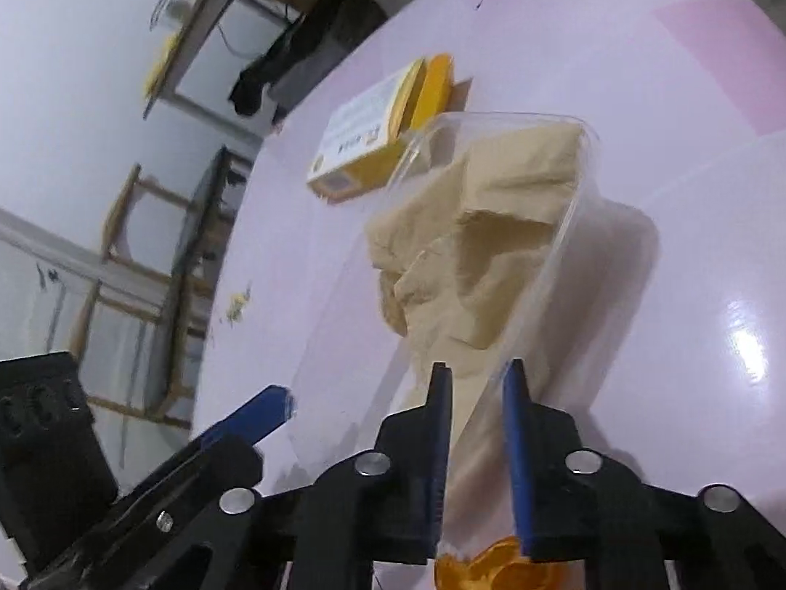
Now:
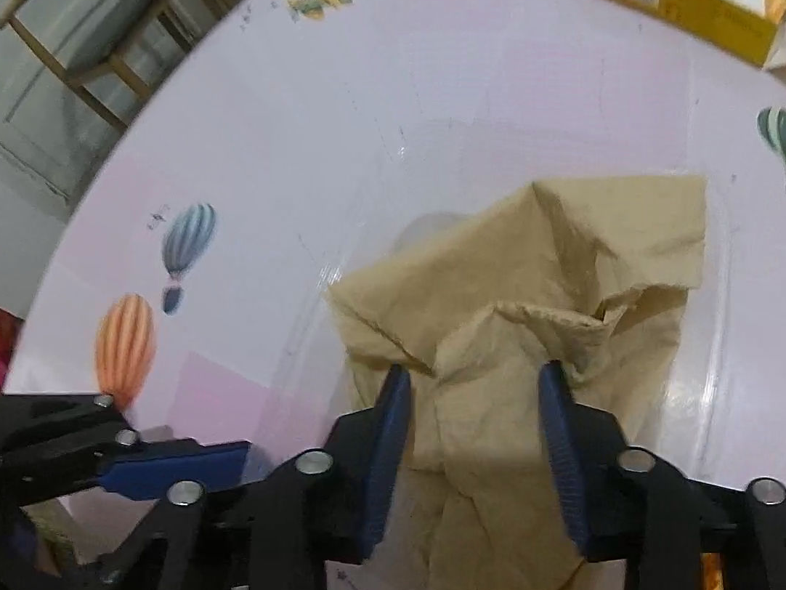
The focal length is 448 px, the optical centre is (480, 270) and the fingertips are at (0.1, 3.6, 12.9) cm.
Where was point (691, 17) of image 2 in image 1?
[373, 176]
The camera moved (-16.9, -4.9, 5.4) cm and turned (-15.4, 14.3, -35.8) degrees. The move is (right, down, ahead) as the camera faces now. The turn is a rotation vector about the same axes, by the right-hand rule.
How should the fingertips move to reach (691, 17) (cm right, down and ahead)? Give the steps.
Same point in image 1: (373, 176)
Lens distortion: too large to triangulate
Depth ≈ 18.5 cm
Right of the camera ≈ 10.9 cm
Down from the camera ≈ -13.0 cm
From the fingertips = (right, down, depth) − fingertips = (10.9, -13.0, 18.5) − (0.1, 3.6, 12.9) = (10.8, -16.6, 5.6) cm
Between the fingers? no
